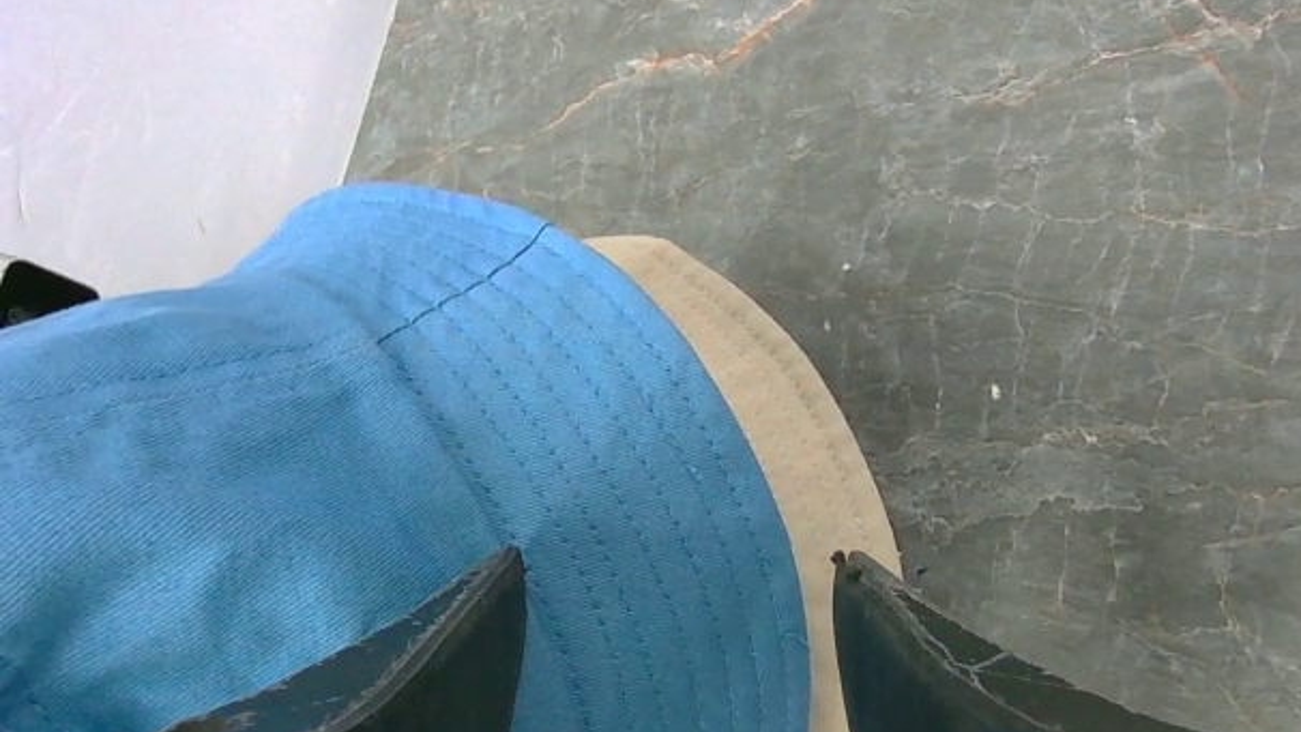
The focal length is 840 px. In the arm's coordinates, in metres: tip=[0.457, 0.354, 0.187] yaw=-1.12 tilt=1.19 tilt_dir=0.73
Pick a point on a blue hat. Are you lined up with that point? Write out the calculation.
Blue hat: pixel (254, 458)
Spot straight below the gripper: (725, 585)
Error right in the image ≈ -0.053 m
Error up in the image ≈ 0.020 m
Image right, in the arm's axes = (cos(yaw), sin(yaw)) = (cos(-1.12), sin(-1.12)) = (0.436, -0.900)
Image up, in the arm's axes = (-sin(yaw), cos(yaw)) = (0.900, 0.436)
Move = error right × image right + error up × image up = -0.053 × (0.436, -0.900) + 0.020 × (0.900, 0.436) = (-0.005, 0.056) m
New position = tip + move = (0.457, 0.354) + (-0.005, 0.056) = (0.452, 0.410) m
Length of the move = √((-0.005)² + 0.056²) = 0.056 m
Lined up (within 0.02 m)? 0.056 ≥ 0.02, so no
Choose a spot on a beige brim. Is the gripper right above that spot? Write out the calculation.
Beige brim: pixel (795, 426)
Spot straight below the gripper: (725, 585)
Error right in the image ≈ -0.001 m
Error up in the image ≈ 0.040 m
Image right, in the arm's axes = (cos(yaw), sin(yaw)) = (cos(-1.12), sin(-1.12)) = (0.436, -0.900)
Image up, in the arm's axes = (-sin(yaw), cos(yaw)) = (0.900, 0.436)
Move = error right × image right + error up × image up = -0.001 × (0.436, -0.900) + 0.040 × (0.900, 0.436) = (0.036, 0.018) m
New position = tip + move = (0.457, 0.354) + (0.036, 0.018) = (0.493, 0.372) m
Length of the move = √(0.036² + 0.018²) = 0.040 m
Lined up (within 0.02 m)? 0.040 ≥ 0.02, so no
